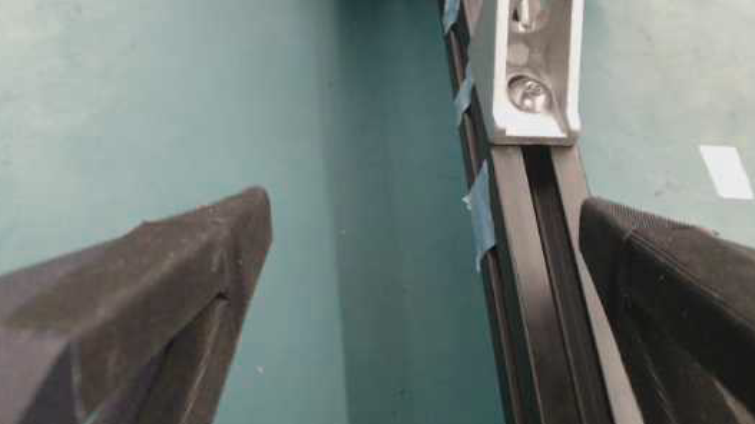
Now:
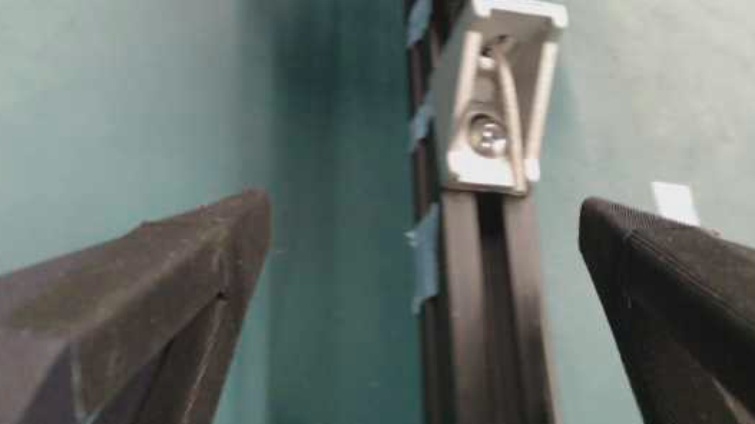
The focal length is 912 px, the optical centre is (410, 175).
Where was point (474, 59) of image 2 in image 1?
[507, 19]
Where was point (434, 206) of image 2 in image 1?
[485, 163]
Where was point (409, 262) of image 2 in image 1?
[467, 235]
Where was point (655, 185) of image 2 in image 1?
[702, 148]
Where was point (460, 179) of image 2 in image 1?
[506, 133]
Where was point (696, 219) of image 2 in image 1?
[746, 177]
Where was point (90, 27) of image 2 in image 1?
[149, 48]
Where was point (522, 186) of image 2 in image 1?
[566, 136]
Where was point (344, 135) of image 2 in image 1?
[393, 125]
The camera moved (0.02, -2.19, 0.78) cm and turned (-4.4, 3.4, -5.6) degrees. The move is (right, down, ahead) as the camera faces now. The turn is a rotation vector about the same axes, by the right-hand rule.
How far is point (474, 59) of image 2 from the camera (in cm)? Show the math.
Match in image 1: (507, 19)
Lens distortion: small
Corrected for the turn = (507, 19) rotated by (4.4, -3.4, 5.6) degrees = (472, -45)
Disparity in y = -45 - 59 = -104 px
Pixels from centre = -45 - 175 = -220 px
Depth = (focal length · move down - pixels from centre · move ahead) / disparity = (912 · (-2.19) - (-220) · 0.78) / (-104) = (-1997.28 - (-171.6)) / (-104) = -1825.68 / (-104) = 17.6 cm
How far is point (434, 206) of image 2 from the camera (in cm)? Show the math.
Match in image 1: (485, 163)
Lens distortion: small
Corrected for the turn = (485, 163) rotated by (4.4, -3.4, 5.6) degrees = (435, 98)
Disparity in y = 98 - 206 = -108 px
Pixels from centre = 98 - 175 = -77 px
Depth = (focal length · move down - pixels from centre · move ahead) / disparity = (912 · (-2.19) - (-77) · 0.78) / (-108) = (-1997.28 - (-60.06)) / (-108) = -1937.22 / (-108) = 17.9 cm
